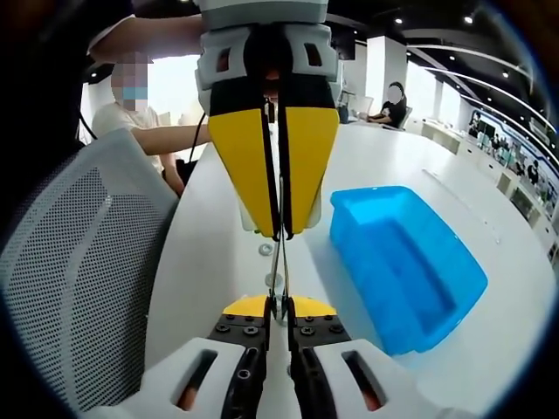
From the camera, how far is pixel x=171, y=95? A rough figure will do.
284 cm.
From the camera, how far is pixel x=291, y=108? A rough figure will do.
6 cm.
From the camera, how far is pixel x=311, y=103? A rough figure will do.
6 cm.
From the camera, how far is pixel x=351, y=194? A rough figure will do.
18 cm.
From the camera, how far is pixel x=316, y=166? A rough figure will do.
6 cm.
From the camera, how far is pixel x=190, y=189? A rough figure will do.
29 cm.
